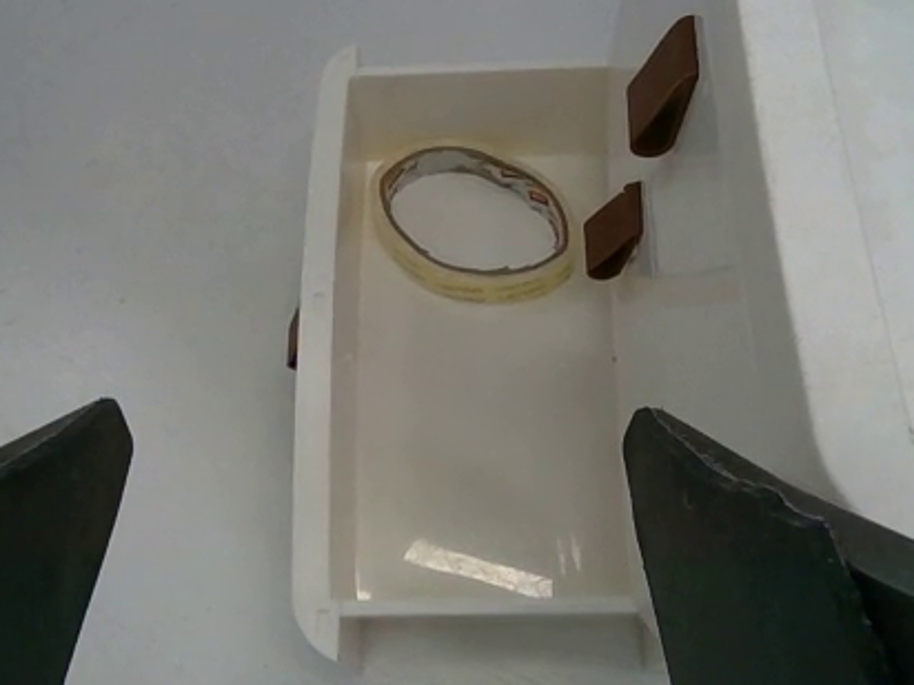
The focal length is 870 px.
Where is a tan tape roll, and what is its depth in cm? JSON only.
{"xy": [522, 282], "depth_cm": 42.3}
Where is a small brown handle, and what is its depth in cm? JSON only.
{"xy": [659, 94], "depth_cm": 22.8}
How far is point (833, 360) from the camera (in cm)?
14.6
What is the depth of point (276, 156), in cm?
47.1
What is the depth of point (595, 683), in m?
0.355
